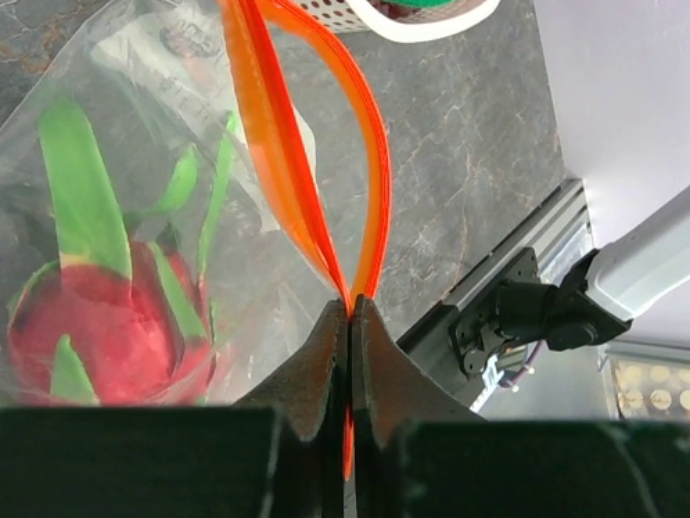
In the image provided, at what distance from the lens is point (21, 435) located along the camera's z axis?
34 mm

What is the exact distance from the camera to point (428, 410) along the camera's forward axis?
0.079 metres

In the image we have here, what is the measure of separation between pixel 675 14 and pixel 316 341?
73.3cm

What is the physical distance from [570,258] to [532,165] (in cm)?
17.3

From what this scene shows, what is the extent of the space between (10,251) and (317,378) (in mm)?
261

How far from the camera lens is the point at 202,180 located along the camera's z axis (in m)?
0.364

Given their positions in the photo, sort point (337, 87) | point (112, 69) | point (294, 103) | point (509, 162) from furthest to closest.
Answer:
point (509, 162) > point (337, 87) > point (294, 103) > point (112, 69)

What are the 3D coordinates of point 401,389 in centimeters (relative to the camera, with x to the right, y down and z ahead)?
(0.9, 2.1, 8.7)

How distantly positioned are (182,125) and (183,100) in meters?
0.017

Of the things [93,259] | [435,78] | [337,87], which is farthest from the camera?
[435,78]

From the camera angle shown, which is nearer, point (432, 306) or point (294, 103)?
point (294, 103)

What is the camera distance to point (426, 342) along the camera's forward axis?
54.0cm

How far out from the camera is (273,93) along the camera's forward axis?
145 millimetres

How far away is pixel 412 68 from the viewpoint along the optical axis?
1.691ft

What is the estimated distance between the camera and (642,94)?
70.2cm

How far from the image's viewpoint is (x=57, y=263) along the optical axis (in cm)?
29.9

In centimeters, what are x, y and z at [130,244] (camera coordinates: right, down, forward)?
(-12.1, -0.8, 31.0)

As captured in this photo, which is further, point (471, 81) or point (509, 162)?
point (509, 162)

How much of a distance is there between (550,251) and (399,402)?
2.365 feet

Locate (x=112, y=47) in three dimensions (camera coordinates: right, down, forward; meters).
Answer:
(-0.138, -0.126, 0.321)

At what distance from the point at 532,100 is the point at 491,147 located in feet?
0.438

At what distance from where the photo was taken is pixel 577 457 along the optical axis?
32 millimetres

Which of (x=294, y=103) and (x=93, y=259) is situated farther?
(x=294, y=103)
